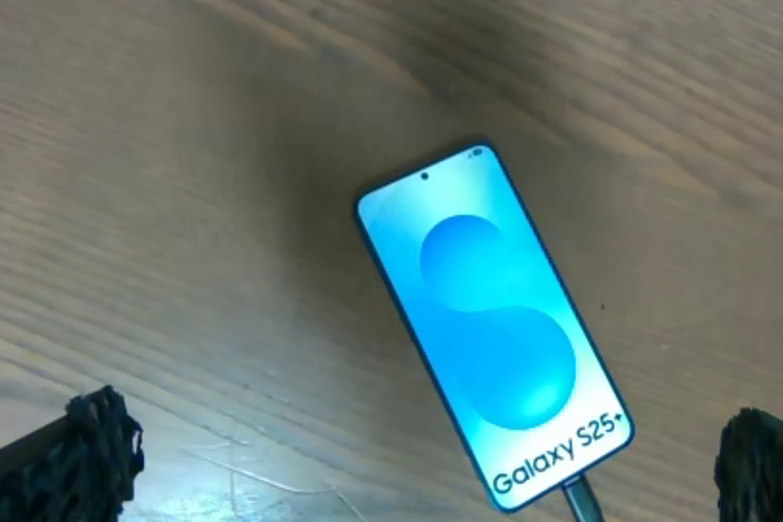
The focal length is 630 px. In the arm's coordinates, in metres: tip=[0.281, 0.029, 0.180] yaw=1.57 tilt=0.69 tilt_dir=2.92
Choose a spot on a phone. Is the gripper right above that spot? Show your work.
Phone: pixel (534, 405)
Where the gripper would land: (347, 390)
Error right in the picture ≈ 0.083 m
Error up in the picture ≈ -0.005 m
Picture right, in the arm's axes = (cos(yaw), sin(yaw)) = (cos(1.57), sin(1.57)) = (0.001, 1.000)
Picture up, in the arm's axes = (-sin(yaw), cos(yaw)) = (-1.000, 0.001)
Move = error right × picture right + error up × picture up = 0.083 × (0.001, 1.000) + (-0.005) × (-1.000, 0.001) = (0.005, 0.083) m
Goal = tip + move = (0.281, 0.029) + (0.005, 0.083) = (0.286, 0.112) m
Distance to move = √(0.005² + 0.083²) = 0.083 m
Lined up (within 0.02 m)? 0.083 ≥ 0.02, so no
